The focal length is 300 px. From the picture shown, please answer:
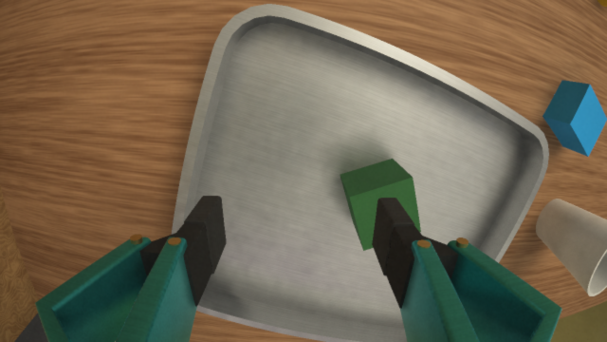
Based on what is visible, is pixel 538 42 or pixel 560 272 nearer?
pixel 538 42

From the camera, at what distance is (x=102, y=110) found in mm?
200

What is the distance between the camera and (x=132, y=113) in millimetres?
202

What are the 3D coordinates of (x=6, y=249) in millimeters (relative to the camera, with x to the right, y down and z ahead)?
(-354, 93, 220)

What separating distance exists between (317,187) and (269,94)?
7.6cm

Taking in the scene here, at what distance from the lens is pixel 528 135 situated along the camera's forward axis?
7.82 inches

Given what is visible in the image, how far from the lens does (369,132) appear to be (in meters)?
0.210

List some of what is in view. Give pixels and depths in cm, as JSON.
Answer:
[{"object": "tray", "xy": [320, 130], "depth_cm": 20.9}, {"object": "block", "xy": [576, 116], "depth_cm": 17.4}, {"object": "cup", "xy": [577, 242], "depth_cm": 18.2}, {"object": "cube", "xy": [374, 187], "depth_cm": 18.1}]

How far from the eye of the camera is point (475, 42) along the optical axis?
0.191m

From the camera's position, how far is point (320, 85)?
0.651 feet

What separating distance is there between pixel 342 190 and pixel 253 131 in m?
0.079

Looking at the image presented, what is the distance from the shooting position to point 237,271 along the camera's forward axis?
24.5 centimetres

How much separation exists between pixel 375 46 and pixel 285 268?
18.6cm

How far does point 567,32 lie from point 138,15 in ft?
1.235

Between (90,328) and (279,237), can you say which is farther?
(279,237)

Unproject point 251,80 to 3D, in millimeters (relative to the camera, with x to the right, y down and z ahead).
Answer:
(-35, -62, 196)

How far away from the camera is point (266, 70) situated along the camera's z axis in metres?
0.194

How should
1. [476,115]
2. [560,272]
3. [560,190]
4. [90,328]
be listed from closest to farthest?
[90,328] → [476,115] → [560,190] → [560,272]
